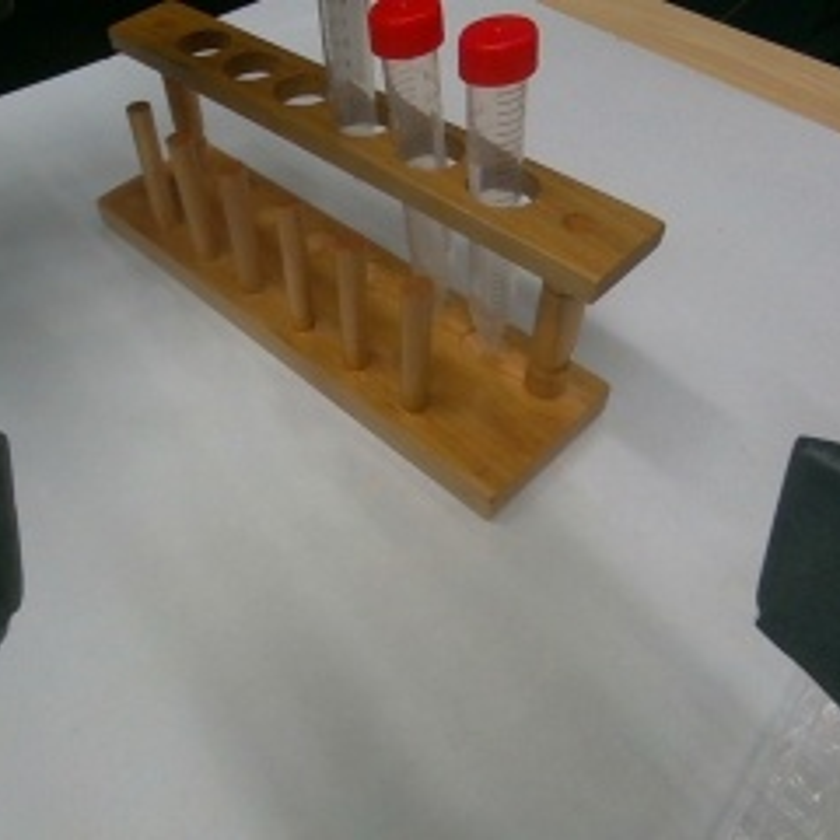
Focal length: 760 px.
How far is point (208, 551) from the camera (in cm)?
25.8
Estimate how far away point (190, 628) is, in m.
0.241
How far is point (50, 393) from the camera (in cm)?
30.9
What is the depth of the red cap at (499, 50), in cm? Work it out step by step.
Real span ≈ 2.0 cm
Opposite edges: (460, 50), (537, 50)
Apparent span = 537 - 460 = 77 px
Distance = focal length × real span / apparent span = 760 × 2.0 / 77 = 19.7 cm
